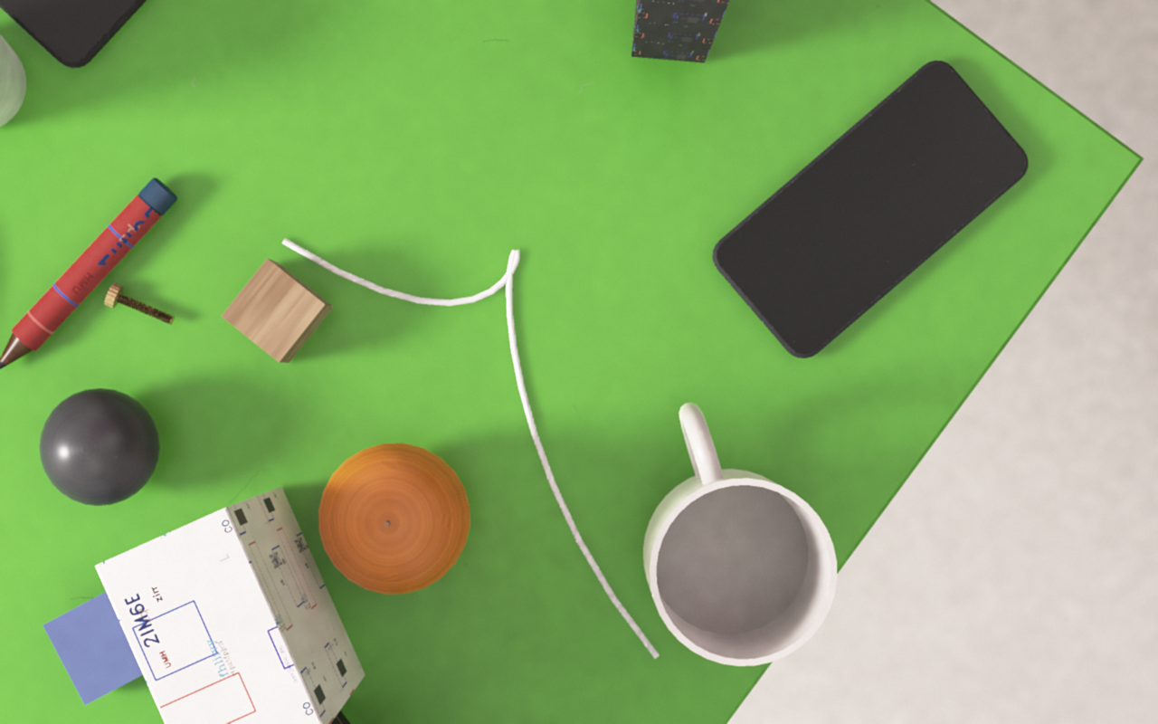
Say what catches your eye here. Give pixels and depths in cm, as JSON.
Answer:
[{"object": "marker", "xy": [89, 271], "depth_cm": 103.6}, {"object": "bolt", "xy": [118, 297], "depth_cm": 104.4}]

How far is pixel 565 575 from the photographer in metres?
1.051

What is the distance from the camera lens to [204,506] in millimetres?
1051

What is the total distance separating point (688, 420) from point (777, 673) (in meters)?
0.876

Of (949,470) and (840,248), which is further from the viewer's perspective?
(949,470)

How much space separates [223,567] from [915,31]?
43.6cm

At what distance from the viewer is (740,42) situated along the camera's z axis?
1.053m

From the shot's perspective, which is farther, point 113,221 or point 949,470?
point 949,470

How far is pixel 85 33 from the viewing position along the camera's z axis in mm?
1044

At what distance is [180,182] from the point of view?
1.052 m

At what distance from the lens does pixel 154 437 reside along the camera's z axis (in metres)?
1.018

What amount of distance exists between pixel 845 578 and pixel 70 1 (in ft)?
3.195

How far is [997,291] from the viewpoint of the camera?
1.052 metres

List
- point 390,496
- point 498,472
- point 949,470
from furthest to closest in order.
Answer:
point 949,470 → point 498,472 → point 390,496

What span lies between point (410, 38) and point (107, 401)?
0.762ft

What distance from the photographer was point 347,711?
105.0 cm

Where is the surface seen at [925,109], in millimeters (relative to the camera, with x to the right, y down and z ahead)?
(170, -124, 1044)

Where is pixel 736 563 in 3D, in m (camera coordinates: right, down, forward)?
(0.078, 0.099, 1.047)
